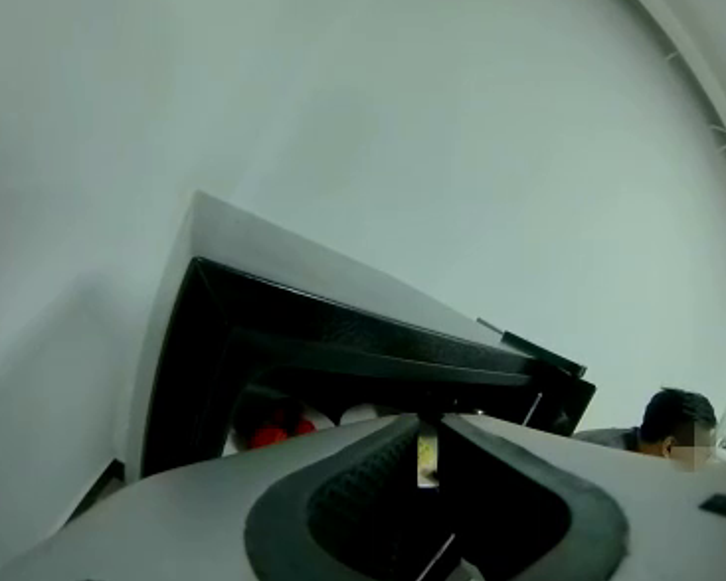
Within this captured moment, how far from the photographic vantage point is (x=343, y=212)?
2.644 ft

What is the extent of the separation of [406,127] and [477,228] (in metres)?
0.372

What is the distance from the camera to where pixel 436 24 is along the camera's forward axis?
71.0cm

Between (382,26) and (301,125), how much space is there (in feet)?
1.301

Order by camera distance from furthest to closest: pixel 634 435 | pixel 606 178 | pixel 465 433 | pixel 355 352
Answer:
pixel 606 178 → pixel 634 435 → pixel 355 352 → pixel 465 433

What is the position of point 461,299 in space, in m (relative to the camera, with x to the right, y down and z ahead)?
(0.305, 0.030, 0.891)

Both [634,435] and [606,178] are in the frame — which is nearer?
[634,435]

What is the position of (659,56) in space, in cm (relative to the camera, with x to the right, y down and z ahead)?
(139.1, -117.1, 74.5)

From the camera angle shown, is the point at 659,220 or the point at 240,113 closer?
the point at 240,113

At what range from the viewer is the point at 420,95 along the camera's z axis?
2.489 feet

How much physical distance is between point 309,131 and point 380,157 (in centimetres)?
20.6

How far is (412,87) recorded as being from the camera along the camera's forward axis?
0.751m

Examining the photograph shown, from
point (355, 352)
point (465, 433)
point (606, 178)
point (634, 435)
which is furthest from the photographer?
point (606, 178)

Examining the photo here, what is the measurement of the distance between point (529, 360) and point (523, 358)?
1.8 centimetres

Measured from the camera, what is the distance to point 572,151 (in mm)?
823

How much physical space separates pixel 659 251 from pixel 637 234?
0.201 meters

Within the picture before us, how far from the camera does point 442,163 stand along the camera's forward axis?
2.640 ft

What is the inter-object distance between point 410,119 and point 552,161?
1.705ft

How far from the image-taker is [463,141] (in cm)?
79.6

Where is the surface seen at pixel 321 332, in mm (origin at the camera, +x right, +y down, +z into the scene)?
(-18, 18, 132)

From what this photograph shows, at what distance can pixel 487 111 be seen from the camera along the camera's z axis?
78.1cm

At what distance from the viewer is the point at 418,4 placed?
2.263ft

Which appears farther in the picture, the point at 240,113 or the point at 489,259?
the point at 489,259
